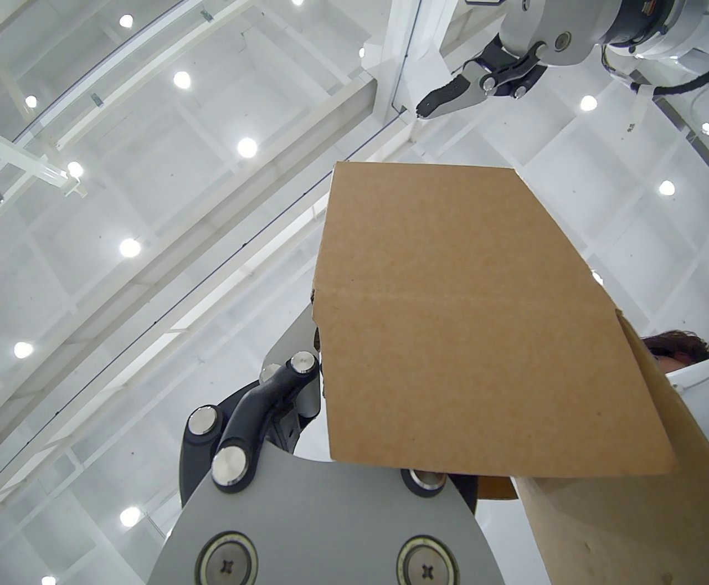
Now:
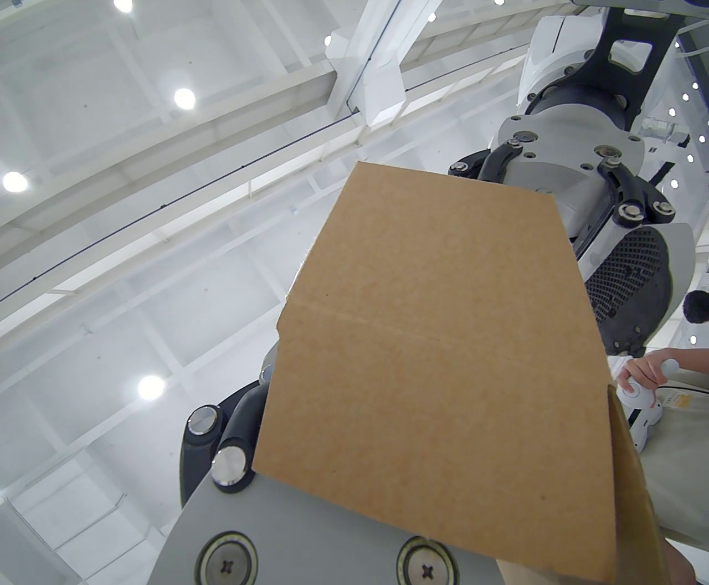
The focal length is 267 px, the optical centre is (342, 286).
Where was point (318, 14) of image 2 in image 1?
[346, 33]
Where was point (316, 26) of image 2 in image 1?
[348, 43]
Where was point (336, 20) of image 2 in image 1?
[366, 31]
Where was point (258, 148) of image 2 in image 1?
[315, 174]
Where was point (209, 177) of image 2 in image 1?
[278, 210]
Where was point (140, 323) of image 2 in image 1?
[241, 348]
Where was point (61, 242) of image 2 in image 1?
[172, 288]
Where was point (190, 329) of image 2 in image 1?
hidden
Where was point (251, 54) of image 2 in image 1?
[294, 91]
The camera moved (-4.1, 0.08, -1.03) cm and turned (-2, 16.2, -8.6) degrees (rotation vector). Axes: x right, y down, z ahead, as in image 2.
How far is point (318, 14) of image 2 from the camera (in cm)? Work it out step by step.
Match in image 1: (346, 33)
Lens distortion: too large to triangulate
Depth by eye ≈ 336.3 cm
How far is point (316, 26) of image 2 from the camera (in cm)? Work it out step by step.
Match in image 1: (348, 43)
Lens distortion: too large to triangulate
Depth by eye ≈ 338.8 cm
